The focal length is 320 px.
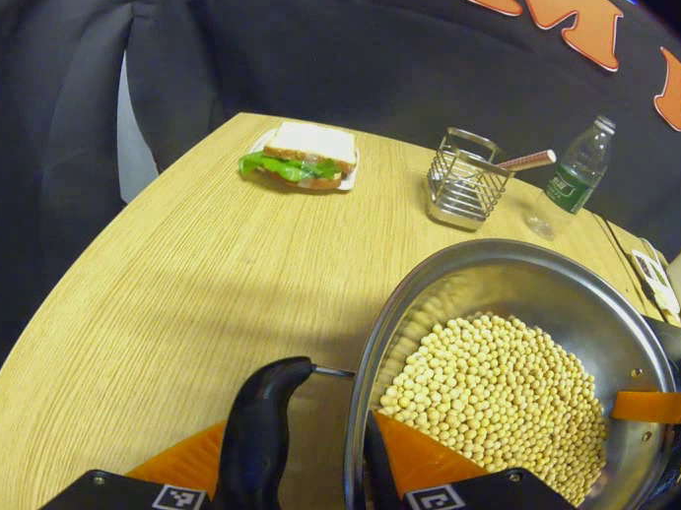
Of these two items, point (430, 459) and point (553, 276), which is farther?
point (553, 276)

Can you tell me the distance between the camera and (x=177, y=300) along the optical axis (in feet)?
0.700

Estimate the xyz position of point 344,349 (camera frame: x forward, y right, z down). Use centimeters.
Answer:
(21.9, 0.4, 7.7)

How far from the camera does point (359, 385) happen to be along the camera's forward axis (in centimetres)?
11.0

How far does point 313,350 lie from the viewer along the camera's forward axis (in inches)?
8.37

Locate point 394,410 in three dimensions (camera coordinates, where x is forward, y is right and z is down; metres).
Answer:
(0.152, 0.032, 0.095)

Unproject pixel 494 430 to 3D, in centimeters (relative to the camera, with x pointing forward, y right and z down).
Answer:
(14.8, 9.9, 11.8)

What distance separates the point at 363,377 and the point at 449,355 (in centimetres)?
9.8

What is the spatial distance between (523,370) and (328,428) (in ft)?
0.466

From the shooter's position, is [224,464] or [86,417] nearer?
[224,464]

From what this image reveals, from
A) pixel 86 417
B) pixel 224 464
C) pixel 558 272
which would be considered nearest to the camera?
pixel 224 464

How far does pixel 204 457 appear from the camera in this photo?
0.081 metres

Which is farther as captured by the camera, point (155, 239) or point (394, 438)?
point (155, 239)

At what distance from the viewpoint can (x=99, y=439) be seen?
0.394 feet

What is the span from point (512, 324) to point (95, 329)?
31.7 cm

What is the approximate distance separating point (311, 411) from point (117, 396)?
0.130 m

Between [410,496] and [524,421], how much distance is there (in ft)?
0.472

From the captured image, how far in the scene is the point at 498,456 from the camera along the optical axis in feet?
0.439

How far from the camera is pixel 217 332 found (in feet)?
0.671

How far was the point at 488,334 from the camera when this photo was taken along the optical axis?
203 millimetres

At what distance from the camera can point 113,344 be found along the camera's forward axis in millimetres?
172

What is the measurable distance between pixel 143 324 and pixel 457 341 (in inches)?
8.76

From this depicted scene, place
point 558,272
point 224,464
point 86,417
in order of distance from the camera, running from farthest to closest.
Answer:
point 558,272
point 86,417
point 224,464
